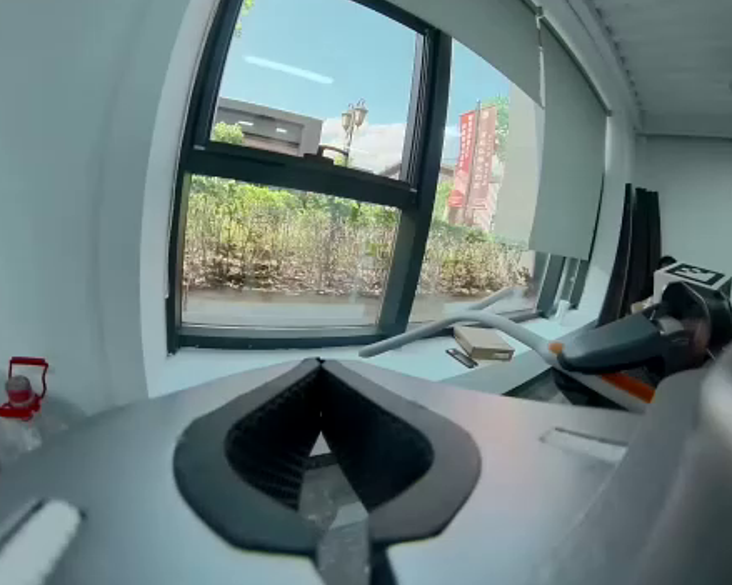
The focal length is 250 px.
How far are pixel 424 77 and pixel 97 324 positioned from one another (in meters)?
1.316

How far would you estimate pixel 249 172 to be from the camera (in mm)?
634

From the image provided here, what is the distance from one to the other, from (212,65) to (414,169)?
0.787 meters

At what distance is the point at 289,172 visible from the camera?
69.3 cm

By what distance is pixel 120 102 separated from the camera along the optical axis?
0.238 metres

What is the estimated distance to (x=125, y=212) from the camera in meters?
0.325

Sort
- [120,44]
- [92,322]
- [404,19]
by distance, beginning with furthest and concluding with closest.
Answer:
[404,19], [92,322], [120,44]

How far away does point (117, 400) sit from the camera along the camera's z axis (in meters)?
0.438

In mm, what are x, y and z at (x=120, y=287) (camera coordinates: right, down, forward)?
(-480, 15, 367)

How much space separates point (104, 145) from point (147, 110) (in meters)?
0.108

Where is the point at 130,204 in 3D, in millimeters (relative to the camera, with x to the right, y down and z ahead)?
(-432, -145, 325)

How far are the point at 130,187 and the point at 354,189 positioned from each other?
2.179 feet

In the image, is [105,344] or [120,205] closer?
[120,205]

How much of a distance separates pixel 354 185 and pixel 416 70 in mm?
590

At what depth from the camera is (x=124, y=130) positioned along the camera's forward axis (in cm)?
26.5

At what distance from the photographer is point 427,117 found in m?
0.847

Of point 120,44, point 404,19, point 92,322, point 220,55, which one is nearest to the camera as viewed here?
point 120,44

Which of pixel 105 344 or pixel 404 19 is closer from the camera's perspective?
pixel 105 344

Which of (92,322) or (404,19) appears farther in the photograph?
(404,19)

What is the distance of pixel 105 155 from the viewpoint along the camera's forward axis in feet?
0.870

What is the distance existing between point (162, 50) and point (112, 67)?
0.106 m

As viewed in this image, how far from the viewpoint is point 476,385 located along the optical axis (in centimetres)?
112.7

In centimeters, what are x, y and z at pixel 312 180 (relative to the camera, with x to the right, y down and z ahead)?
(-16.5, -35.6, 73.9)
